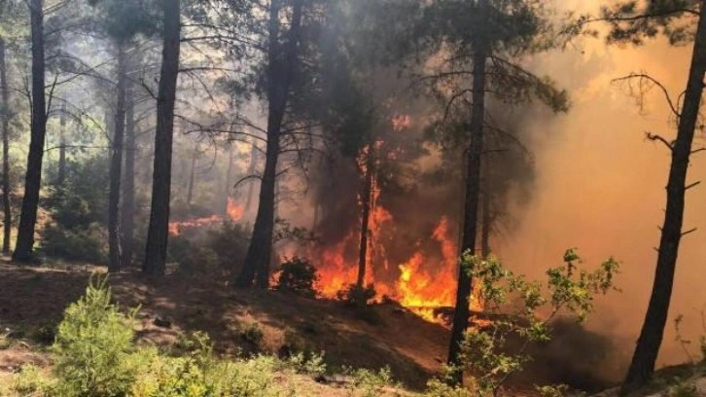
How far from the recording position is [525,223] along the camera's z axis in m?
29.8

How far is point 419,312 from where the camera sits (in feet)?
71.8

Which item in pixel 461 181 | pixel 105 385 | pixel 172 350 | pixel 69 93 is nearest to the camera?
pixel 105 385

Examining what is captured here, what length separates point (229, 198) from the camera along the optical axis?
50.2 meters

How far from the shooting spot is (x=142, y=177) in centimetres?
4497

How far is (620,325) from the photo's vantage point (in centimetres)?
2181

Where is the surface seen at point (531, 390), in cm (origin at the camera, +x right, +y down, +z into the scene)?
(500, 538, 1434)

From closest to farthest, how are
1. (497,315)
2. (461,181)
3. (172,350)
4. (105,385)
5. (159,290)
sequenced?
(105,385) → (172,350) → (159,290) → (497,315) → (461,181)

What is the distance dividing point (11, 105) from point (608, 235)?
98.3 ft

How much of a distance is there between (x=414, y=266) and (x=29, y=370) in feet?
76.2

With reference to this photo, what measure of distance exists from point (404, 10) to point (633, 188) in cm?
1971

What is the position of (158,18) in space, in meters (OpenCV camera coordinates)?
(-4.81, -4.47, 12.69)

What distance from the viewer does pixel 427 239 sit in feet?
91.2

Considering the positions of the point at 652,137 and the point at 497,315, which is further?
the point at 497,315

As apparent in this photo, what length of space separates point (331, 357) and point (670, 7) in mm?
9819

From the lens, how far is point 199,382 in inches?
205

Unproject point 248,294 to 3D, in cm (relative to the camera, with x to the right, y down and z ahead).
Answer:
(-298, 273, 1459)

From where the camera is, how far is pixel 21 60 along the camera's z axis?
78.0 ft

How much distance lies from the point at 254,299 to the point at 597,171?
20.6 meters

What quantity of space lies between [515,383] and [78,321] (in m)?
12.9

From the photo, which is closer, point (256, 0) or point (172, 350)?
point (172, 350)

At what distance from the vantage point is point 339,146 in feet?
55.3

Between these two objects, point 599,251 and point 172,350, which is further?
point 599,251
